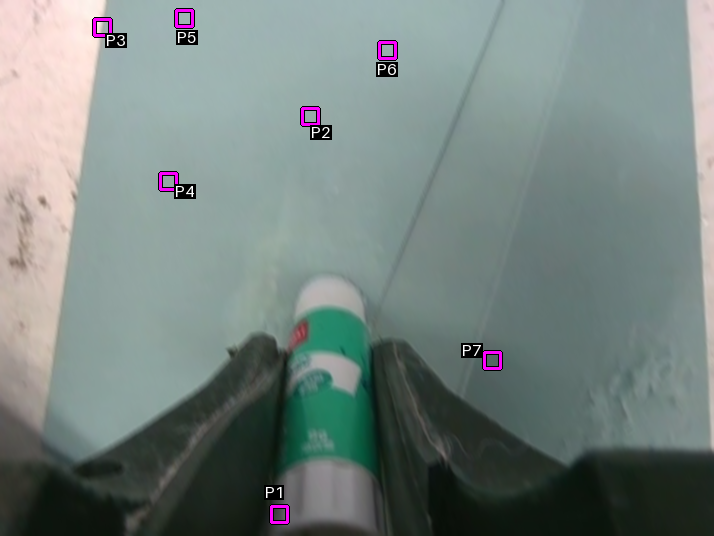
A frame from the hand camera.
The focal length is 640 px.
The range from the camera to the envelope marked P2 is 6.2 inches.
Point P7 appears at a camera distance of 6.5 inches.
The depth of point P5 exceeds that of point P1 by 2.4 inches.
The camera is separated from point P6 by 6.1 inches.
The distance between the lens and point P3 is 6.2 inches.
